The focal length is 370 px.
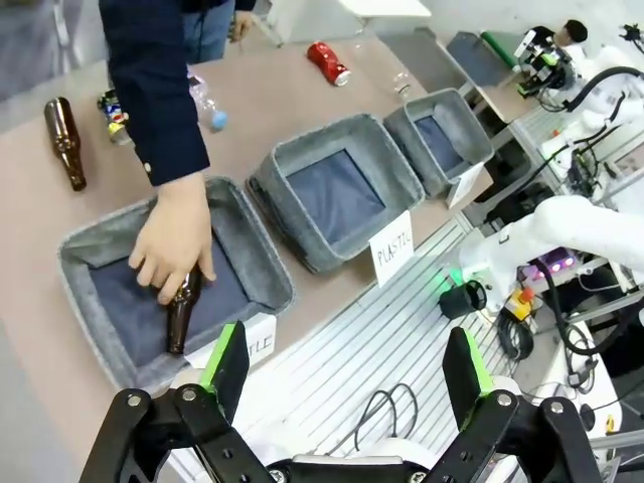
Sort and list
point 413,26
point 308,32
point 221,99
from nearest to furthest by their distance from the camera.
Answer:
point 221,99 → point 308,32 → point 413,26

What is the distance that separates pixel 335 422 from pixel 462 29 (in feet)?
12.30

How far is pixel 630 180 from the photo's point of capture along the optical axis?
4.430 feet

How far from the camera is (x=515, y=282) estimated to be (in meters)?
0.97

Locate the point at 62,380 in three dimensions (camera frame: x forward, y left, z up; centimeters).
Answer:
(40.7, 37.3, -19.3)

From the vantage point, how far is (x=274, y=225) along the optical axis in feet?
2.12

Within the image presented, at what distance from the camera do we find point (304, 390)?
695mm

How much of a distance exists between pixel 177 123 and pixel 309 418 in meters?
0.58

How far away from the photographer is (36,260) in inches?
17.51

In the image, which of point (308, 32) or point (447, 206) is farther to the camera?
point (308, 32)

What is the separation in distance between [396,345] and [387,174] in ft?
1.29

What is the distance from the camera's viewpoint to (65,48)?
133.0 cm

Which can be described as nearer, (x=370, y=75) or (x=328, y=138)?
(x=328, y=138)

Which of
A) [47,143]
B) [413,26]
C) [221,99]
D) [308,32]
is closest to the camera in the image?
[47,143]

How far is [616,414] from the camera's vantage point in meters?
0.98

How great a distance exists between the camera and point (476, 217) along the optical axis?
2163mm

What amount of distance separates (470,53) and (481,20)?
186.3 cm

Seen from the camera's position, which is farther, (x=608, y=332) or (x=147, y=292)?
(x=608, y=332)

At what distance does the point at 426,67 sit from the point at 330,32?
1.00 metres

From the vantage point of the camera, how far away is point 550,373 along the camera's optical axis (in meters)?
0.91

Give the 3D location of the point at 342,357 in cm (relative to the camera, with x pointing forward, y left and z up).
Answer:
(75.8, -4.4, -23.8)

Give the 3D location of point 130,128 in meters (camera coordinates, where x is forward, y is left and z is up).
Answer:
(0.389, 0.235, 0.145)

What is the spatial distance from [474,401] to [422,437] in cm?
78.7
